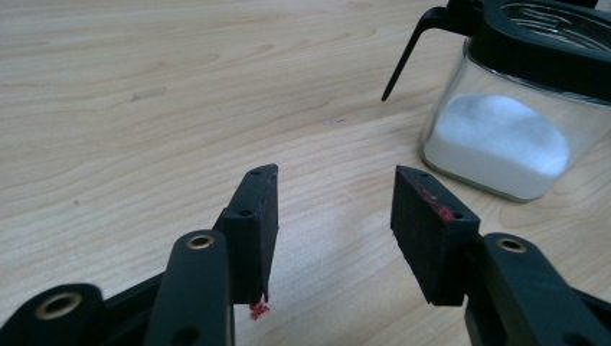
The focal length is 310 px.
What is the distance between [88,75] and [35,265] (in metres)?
0.148

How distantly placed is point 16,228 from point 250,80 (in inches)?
6.34

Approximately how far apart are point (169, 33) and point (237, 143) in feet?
0.517

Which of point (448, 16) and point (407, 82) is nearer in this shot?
point (448, 16)

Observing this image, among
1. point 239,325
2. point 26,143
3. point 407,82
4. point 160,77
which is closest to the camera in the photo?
point 239,325

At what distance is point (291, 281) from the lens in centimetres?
13.2

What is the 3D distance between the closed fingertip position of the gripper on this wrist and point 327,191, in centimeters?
5.5

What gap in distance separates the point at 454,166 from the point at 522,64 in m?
0.063

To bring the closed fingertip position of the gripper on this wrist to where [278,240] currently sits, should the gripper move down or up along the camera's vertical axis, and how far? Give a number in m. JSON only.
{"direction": "down", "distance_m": 0.023}

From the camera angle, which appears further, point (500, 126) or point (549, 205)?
point (549, 205)

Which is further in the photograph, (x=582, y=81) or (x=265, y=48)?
(x=265, y=48)

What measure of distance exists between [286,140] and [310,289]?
0.093 m

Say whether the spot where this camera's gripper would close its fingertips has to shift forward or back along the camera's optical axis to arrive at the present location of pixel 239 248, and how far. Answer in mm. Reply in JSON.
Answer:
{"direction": "back", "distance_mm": 41}

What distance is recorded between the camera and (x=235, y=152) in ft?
0.594

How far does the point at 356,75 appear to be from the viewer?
25.5 cm

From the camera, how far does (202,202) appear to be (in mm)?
155

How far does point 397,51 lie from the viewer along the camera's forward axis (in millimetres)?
294

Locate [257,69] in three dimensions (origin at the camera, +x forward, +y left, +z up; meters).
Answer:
(0.246, 0.038, 0.081)

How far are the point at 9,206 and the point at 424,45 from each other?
33.6 cm

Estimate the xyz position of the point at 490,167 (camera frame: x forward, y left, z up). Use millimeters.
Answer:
(165, -98, 3)

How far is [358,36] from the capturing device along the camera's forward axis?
0.309m

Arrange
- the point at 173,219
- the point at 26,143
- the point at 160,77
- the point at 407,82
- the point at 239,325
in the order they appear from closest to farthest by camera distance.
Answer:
the point at 239,325
the point at 173,219
the point at 26,143
the point at 160,77
the point at 407,82

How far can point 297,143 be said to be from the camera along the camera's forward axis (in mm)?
192

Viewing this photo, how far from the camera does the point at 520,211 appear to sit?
17.1cm

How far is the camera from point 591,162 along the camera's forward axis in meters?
0.207

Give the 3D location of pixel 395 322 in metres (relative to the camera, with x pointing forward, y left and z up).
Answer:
(0.124, -0.036, -0.059)

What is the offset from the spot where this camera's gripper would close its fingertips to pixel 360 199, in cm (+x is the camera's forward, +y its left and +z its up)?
(5.3, -2.0, -0.6)
